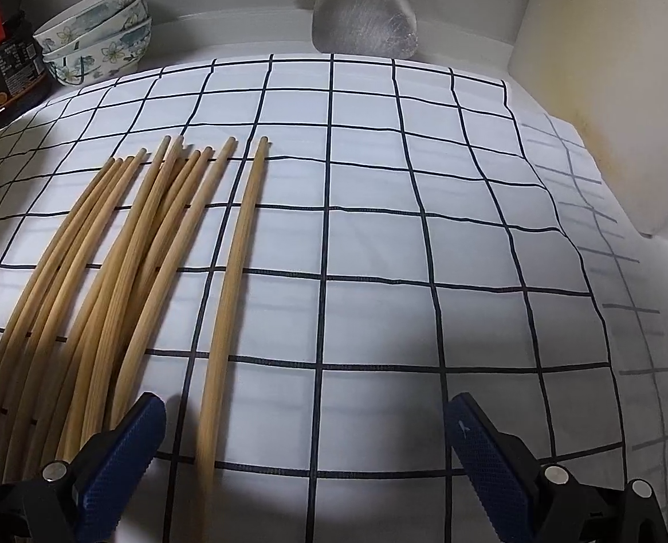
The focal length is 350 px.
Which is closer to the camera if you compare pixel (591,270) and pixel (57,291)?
Pixel (57,291).
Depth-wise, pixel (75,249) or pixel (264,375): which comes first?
Pixel (264,375).
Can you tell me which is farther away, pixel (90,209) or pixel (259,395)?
Pixel (90,209).
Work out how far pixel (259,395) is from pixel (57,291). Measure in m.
Approx. 0.111 m.
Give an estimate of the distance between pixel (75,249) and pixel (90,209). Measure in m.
Approx. 0.030 m.
